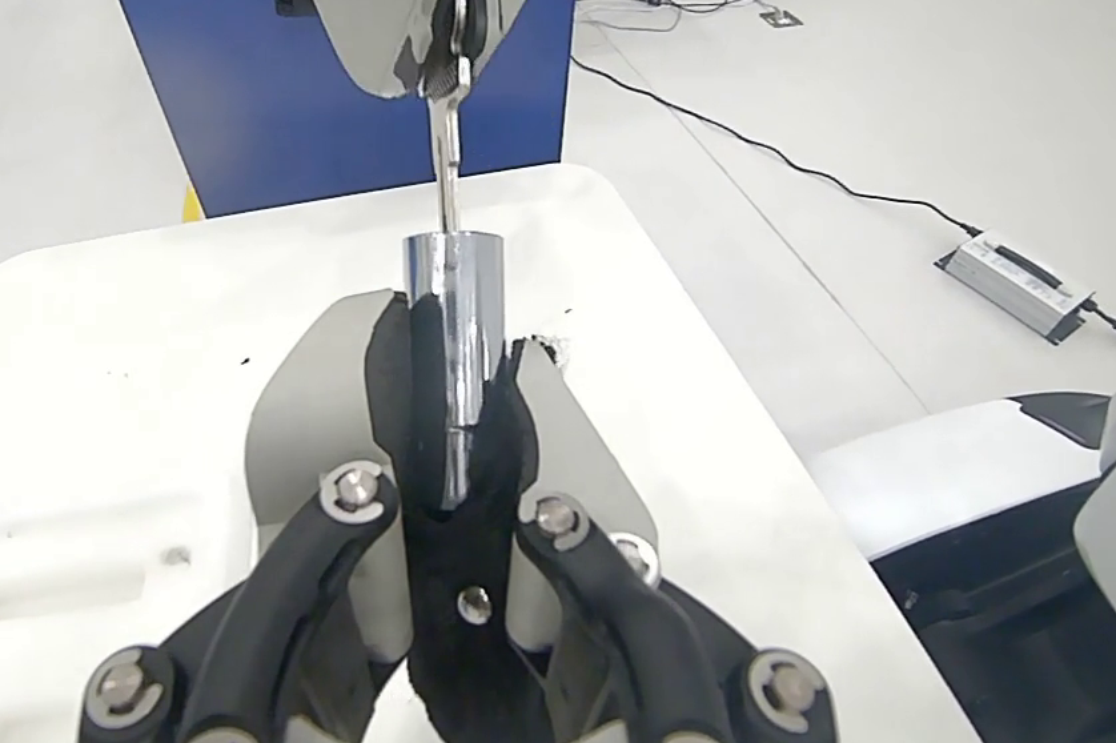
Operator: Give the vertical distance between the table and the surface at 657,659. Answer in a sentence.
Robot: Its height is 289mm.
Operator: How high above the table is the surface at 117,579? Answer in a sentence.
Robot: Its height is 30mm.
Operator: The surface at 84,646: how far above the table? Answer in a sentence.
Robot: It's 30mm up.
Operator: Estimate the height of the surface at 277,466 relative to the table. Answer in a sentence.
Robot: It's 289mm up.
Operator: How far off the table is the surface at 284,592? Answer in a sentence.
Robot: Its height is 292mm.
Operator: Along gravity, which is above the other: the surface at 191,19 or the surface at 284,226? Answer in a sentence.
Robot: It's the surface at 191,19.
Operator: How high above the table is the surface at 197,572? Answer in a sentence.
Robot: It's 32mm up.
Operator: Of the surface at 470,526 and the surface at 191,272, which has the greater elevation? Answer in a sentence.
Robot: It's the surface at 470,526.
